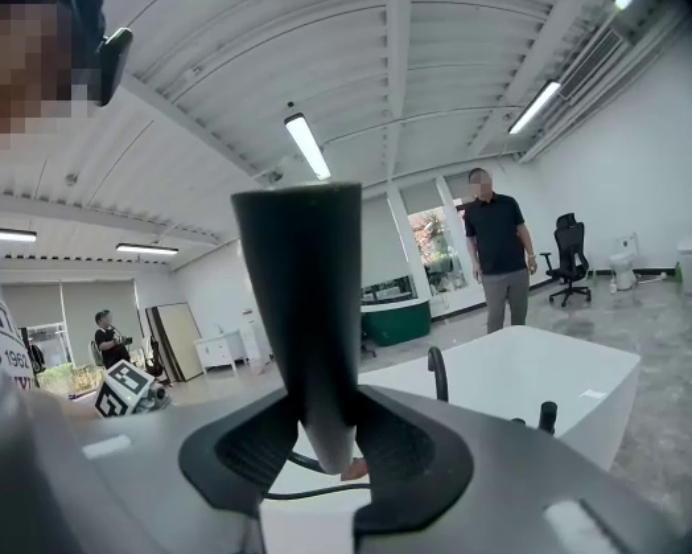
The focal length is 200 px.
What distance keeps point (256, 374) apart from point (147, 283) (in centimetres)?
355.5

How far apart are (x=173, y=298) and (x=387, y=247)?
5.215 meters

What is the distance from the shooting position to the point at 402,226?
3.498 m

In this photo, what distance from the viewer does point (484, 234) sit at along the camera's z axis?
1.460 metres

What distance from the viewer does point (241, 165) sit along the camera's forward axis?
78.04 inches

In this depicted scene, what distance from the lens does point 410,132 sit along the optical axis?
2.492 metres

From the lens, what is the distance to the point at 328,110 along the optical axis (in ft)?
5.810

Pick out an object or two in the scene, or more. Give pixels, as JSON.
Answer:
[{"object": "dark handle", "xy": [297, 286]}]

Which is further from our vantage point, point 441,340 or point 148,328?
point 148,328

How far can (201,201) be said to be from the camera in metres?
2.466

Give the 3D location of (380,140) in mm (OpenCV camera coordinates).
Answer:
(519, -1942, 2544)

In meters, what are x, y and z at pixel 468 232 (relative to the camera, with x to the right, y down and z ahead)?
(1.082, -0.404, 1.615)

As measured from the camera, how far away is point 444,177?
3.465 m

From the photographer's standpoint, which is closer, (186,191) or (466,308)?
(186,191)

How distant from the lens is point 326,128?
2052 millimetres

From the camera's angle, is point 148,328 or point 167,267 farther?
point 167,267

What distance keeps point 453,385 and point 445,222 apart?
3297mm

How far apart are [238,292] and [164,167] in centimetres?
282.8
